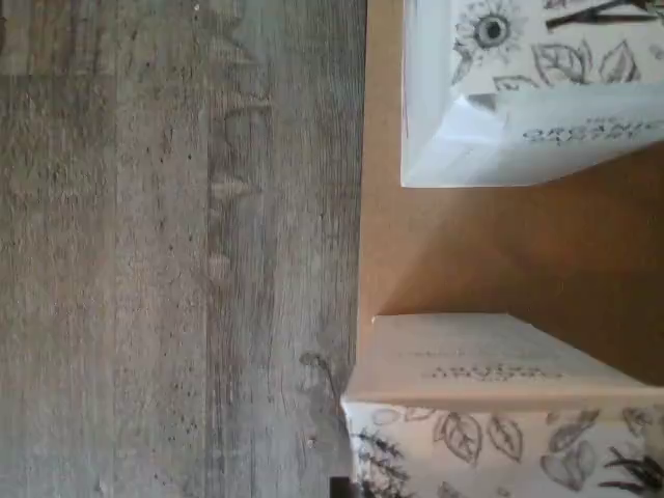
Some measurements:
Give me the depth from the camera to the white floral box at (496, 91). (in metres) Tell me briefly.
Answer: Its depth is about 0.121 m.
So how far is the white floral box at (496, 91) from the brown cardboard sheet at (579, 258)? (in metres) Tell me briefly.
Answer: approx 0.203 m
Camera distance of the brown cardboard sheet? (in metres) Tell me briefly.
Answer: Close to 0.302 m.
